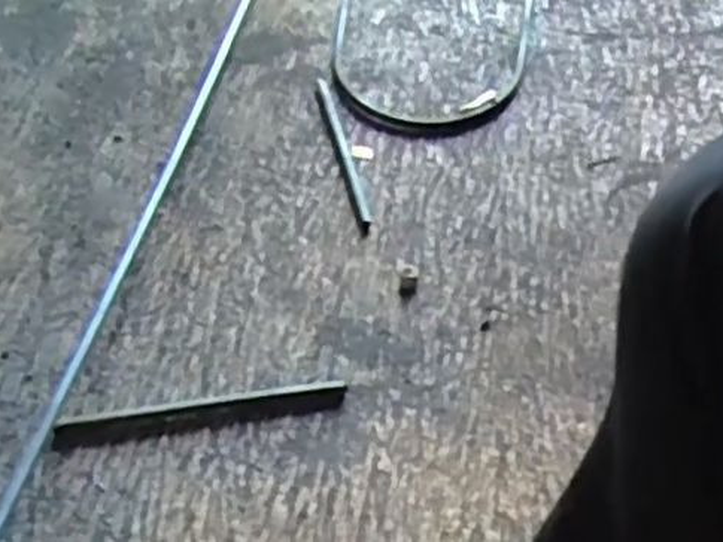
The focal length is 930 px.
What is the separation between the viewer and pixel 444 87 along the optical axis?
110.6cm

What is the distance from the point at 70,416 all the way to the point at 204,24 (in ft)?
2.037

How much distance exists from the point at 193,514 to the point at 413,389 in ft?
0.709

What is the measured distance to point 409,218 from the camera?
0.957 m

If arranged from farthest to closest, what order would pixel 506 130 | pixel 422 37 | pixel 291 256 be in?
pixel 422 37
pixel 506 130
pixel 291 256

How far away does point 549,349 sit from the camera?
84.2 cm

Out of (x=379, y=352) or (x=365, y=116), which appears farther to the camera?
(x=365, y=116)

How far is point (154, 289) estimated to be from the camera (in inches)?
35.42

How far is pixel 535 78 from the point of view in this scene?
110.8 centimetres

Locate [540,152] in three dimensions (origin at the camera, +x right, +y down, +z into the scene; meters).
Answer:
(0.198, -0.131, 1.023)

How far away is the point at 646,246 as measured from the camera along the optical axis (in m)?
0.339

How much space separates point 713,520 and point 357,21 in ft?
3.072

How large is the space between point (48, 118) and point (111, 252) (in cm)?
24.0

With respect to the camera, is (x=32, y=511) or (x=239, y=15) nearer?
(x=32, y=511)

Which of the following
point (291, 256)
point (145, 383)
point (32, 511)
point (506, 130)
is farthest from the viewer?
point (506, 130)

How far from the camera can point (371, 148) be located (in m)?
1.019

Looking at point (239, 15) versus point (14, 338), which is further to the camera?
point (239, 15)

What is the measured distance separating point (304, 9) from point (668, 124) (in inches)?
19.19

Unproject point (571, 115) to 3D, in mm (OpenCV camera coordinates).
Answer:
(241, -178, 1060)

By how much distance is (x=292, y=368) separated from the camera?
2.742 feet

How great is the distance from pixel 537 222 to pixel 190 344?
37.1 cm

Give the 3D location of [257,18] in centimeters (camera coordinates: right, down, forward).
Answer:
(-13.8, -33.4, 122.3)

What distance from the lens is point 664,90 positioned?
3.574 feet
